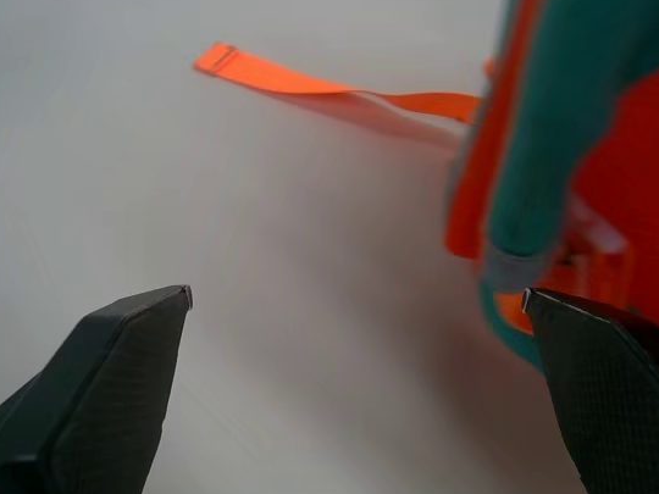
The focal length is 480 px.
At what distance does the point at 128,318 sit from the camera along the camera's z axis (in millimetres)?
73

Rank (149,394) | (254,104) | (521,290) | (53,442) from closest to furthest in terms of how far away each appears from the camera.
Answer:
(53,442) → (149,394) → (521,290) → (254,104)

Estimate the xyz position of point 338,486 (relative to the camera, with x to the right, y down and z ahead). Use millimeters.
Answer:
(3, 76, 149)

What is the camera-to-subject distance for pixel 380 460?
0.15 metres

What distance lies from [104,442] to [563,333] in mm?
77

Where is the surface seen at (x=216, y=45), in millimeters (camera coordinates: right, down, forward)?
(-69, -122, 295)

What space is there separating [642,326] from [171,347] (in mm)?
80

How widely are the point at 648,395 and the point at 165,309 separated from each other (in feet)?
0.25

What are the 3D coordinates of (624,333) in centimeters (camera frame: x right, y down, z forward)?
(4.3, 1.3, 6.9)

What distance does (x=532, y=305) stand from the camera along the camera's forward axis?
0.10 metres

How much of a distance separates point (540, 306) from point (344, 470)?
3.58 inches

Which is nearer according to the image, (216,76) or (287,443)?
(287,443)

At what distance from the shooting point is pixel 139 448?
0.07 meters

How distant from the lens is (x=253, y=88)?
0.898 feet

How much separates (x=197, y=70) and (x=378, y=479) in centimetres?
24.2

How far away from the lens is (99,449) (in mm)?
62

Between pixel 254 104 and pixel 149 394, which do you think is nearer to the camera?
pixel 149 394

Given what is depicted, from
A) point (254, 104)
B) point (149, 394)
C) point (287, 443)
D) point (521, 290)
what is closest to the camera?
point (149, 394)

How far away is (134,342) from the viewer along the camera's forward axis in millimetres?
73

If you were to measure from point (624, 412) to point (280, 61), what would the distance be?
0.861 ft

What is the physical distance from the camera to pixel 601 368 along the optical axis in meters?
0.07

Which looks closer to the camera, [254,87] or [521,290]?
[521,290]

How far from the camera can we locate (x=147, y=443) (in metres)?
0.08
